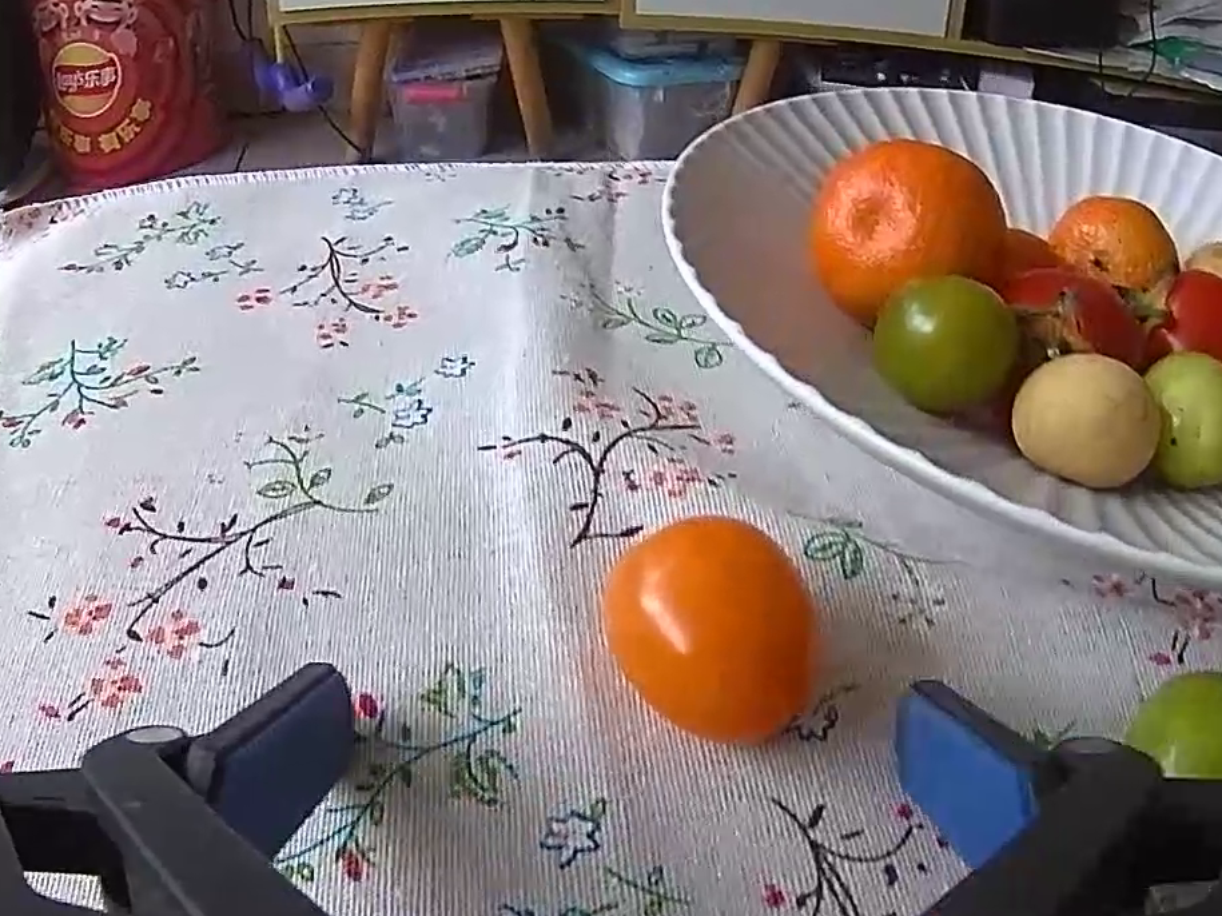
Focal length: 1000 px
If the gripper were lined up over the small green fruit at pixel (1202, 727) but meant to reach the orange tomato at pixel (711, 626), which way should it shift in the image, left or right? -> left
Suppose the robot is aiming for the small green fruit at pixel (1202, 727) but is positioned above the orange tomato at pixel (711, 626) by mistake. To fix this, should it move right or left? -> right
